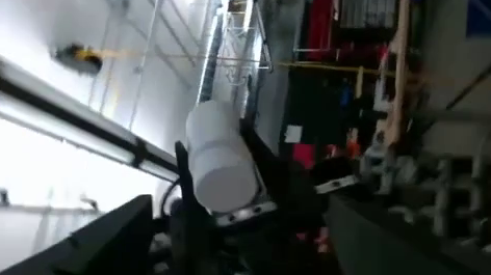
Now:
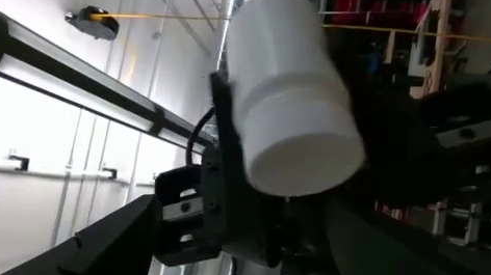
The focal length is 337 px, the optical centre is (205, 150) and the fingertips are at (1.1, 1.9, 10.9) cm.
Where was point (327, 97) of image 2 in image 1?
[238, 152]
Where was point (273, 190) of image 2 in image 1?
[209, 204]
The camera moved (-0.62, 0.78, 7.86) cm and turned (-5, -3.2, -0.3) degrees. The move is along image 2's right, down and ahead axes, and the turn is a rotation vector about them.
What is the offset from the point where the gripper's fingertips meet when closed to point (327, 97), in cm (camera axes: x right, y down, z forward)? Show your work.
Match in image 1: (238, 152)
Lens distortion: small
With the camera's turn undone = (238, 152) rotated by (5, 3.2, 0.3) degrees = (257, 123)
Disparity in x = 257 − 327 = -70 px
Pixels from centre = 257 − 205 = 52 px
Depth = (focal length × move right − pixels from centre × move ahead) / disparity = (337 × (-0.62) − 52 × 7.86) / (-70) = (-208.94 − 408.72) / (-70) = -617.66 / (-70) = 8.8 cm
Right of the camera = (x − centre x) × depth / focal length = (327 − 205) × 8.8 / 337 = 3.2 cm
Down from the camera = (y − centre y) × depth / focal length = (97 − 150) × 8.8 / 337 = -1.4 cm
From the fingertips = (right, down, depth) − fingertips = (3.2, -1.4, 8.8) − (1.1, 1.9, 10.9) = (2.1, -3.3, -2.1) cm
If I closed now, would that point be between the fingertips? no
